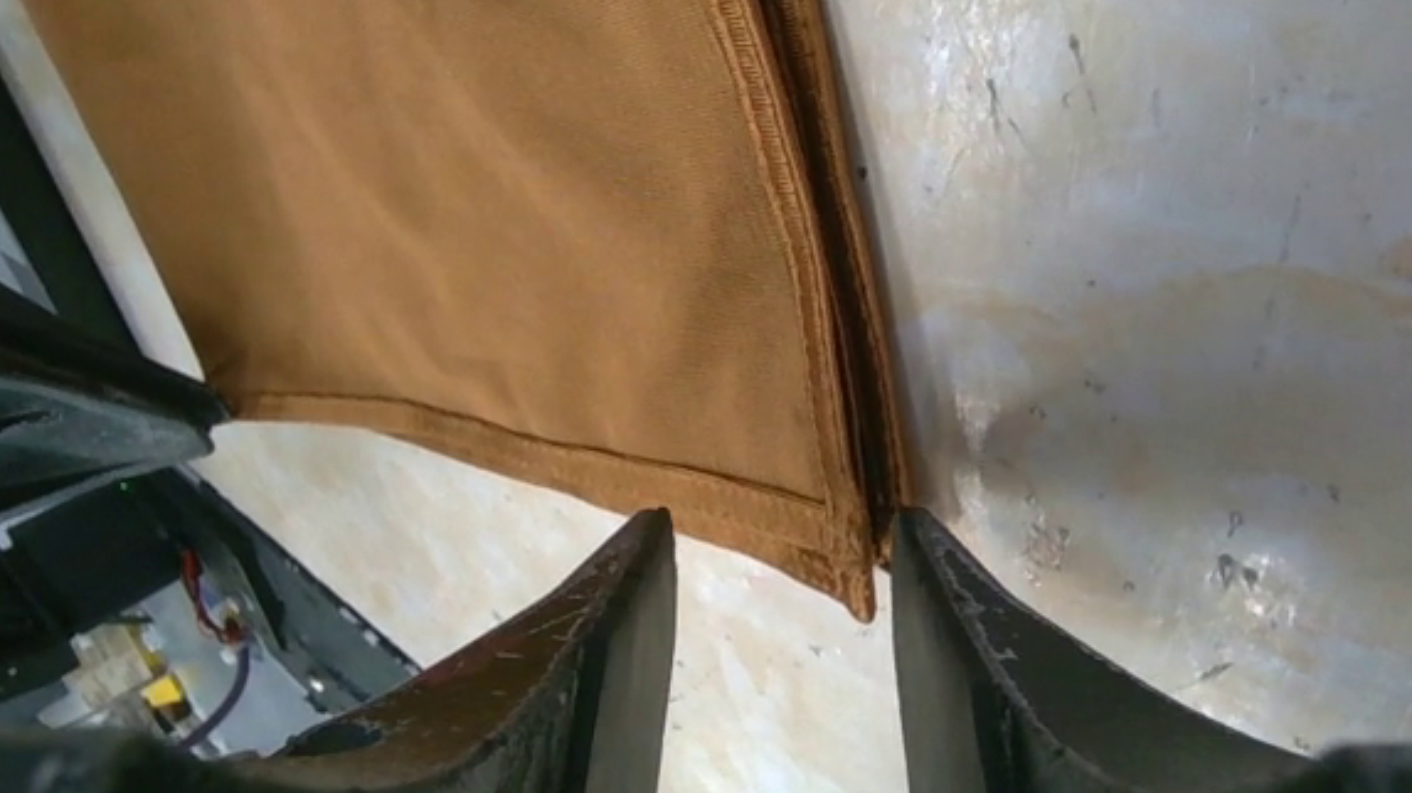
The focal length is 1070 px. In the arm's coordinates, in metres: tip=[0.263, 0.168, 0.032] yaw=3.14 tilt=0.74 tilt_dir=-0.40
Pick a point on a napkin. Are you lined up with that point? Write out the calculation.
Napkin: at (481, 153)
Spot straight below the gripper: (837, 485)
Offset right in the image ≈ -0.082 m
Offset up in the image ≈ 0.029 m
Image right, in the arm's axes = (cos(yaw), sin(yaw)) = (cos(3.14), sin(3.14)) = (-1.000, 0.002)
Image up, in the arm's axes = (-sin(yaw), cos(yaw)) = (-0.002, -1.000)
Move = offset right · image right + offset up · image up = -0.082 · (-1.000, 0.002) + 0.029 · (-0.002, -1.000) = (0.082, -0.029) m
Goal = tip + move = (0.263, 0.168) + (0.082, -0.029) = (0.345, 0.139) m
Distance to move = √(0.082² + (-0.029)²) = 0.087 m
Lined up (within 0.02 m)? 0.087 ≥ 0.02, so no
